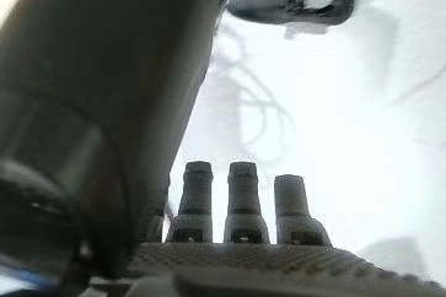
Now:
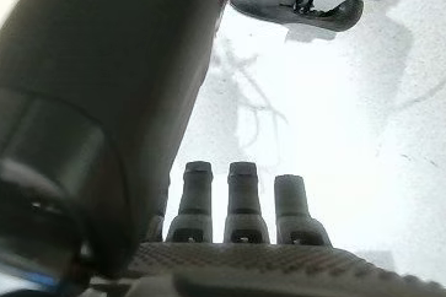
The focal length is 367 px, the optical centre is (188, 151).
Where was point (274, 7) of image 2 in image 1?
[267, 10]
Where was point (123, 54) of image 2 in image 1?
on the gripper
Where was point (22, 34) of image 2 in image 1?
on the gripper
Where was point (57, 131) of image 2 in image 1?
on the gripper
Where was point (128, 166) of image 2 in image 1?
on the gripper
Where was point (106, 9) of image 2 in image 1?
on the gripper
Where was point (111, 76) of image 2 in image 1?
on the gripper
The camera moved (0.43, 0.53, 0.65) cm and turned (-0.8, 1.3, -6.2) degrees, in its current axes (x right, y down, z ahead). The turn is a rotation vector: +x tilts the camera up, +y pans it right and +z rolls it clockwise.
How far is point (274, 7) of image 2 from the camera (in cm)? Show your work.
Same point in image 1: (267, 10)
Lens distortion: small
With the camera's turn undone = (267, 10) rotated by (0.8, -1.3, 6.2) degrees = (274, 14)
Disparity in y = 14 - 7 = 7 px, too small to triangulate
Depth by eye ≈ 52.6 cm
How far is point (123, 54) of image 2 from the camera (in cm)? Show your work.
Same point in image 1: it moves with the camera, so can't triangulate
Depth by eye ≈ 5.8 cm
